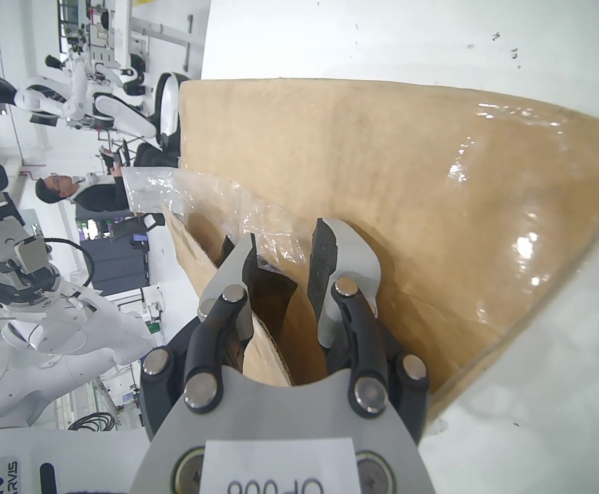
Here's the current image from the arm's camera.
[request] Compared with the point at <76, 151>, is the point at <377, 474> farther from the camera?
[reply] No.
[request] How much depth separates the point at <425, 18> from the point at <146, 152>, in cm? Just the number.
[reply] 157.1
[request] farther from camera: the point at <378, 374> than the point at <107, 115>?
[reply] No.
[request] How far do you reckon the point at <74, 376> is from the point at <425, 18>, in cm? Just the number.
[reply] 81.0
